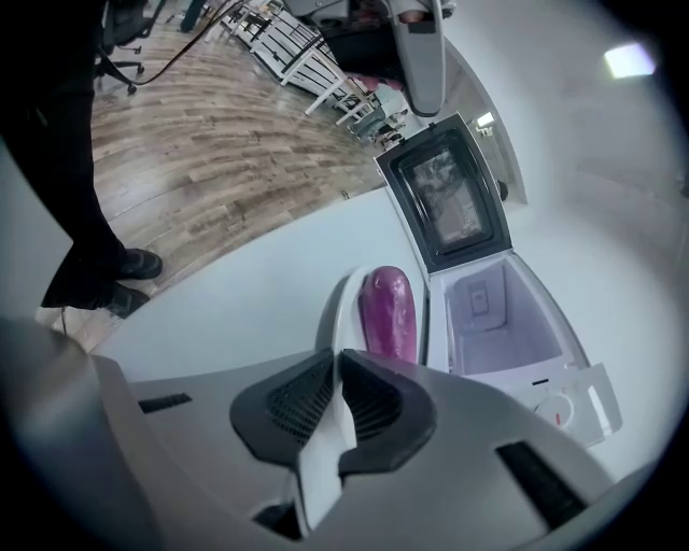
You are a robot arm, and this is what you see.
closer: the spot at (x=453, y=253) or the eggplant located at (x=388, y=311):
eggplant located at (x=388, y=311)
